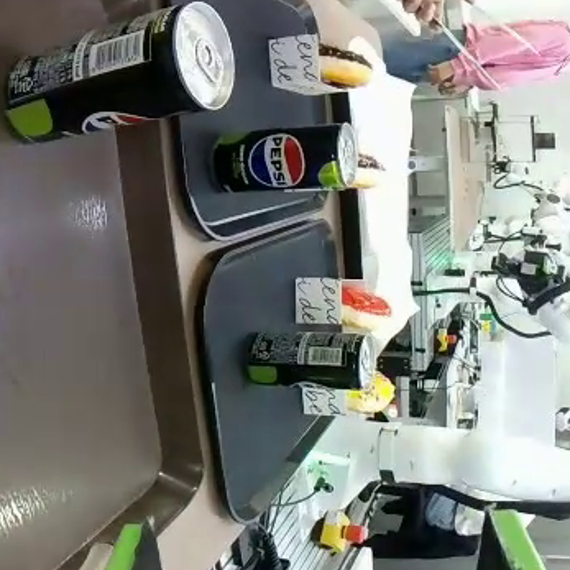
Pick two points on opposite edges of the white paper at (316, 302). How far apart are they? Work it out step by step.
Real span ≈ 5.1 cm
Endpoints: (296, 302), (340, 302)
Span in pixels = 340 - 296 = 44 px
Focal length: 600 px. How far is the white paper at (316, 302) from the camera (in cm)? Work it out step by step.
Depth = focal length × real span / span in pixels = 600 × 5.1 / 44 = 69.5 cm
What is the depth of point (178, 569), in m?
0.459
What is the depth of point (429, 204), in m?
2.970
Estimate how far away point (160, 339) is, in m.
0.412
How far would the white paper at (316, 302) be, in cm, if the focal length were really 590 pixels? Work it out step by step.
Depth = focal length × real span / span in pixels = 590 × 5.1 / 44 = 68.4 cm
